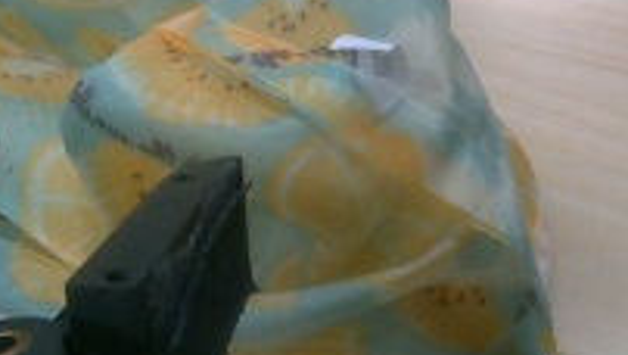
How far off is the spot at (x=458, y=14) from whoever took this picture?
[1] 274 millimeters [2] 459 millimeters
1
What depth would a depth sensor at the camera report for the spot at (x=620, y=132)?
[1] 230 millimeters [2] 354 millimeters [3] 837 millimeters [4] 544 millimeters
1
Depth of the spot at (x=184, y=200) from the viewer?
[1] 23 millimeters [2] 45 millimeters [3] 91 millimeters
3
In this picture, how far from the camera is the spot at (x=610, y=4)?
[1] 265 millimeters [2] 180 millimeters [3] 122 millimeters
1
